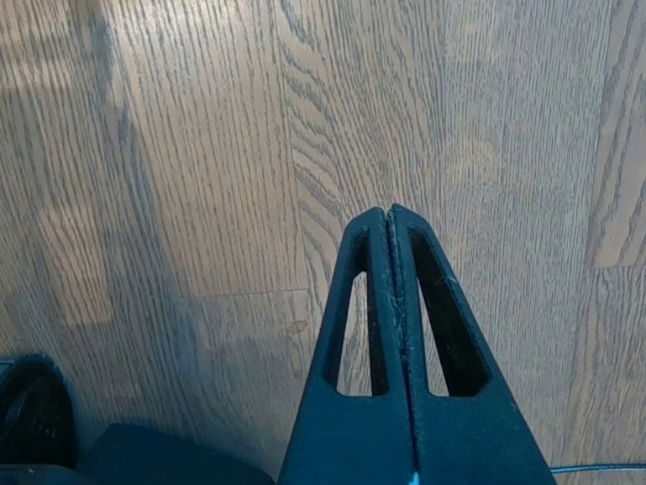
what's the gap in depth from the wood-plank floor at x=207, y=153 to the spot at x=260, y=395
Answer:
About 95 millimeters
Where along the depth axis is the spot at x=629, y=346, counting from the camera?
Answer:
About 504 millimeters
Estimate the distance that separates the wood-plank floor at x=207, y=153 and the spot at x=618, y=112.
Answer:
About 334 millimeters
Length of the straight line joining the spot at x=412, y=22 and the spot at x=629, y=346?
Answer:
About 361 millimeters
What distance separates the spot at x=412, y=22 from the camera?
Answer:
About 405 millimeters
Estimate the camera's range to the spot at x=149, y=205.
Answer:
About 475 millimeters
